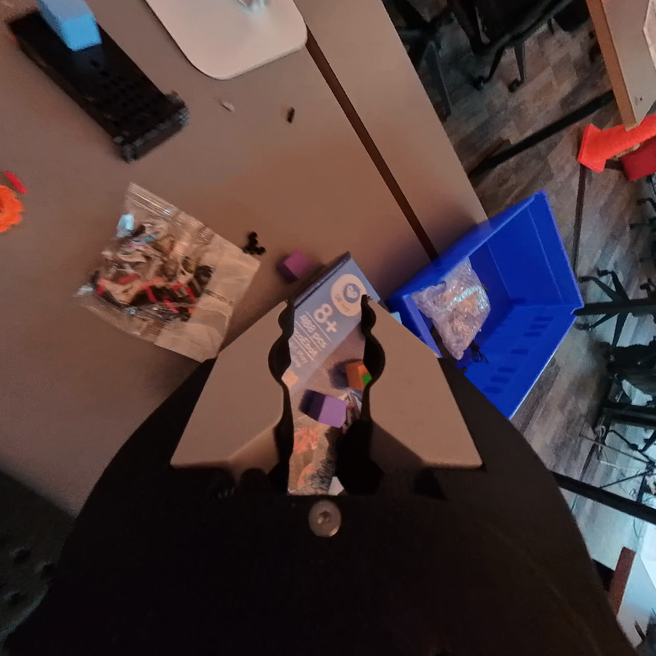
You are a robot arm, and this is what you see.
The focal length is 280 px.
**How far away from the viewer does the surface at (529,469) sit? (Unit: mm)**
61 mm.

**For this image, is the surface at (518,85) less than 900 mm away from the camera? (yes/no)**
No

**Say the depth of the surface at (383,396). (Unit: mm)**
I'd estimate 79 mm.

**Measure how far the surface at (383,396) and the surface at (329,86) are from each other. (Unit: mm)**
Just about 443 mm.

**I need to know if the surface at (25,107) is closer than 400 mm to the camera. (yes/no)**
Yes

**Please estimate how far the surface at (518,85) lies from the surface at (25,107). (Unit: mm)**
~2615 mm

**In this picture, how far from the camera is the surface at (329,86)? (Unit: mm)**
363 mm.

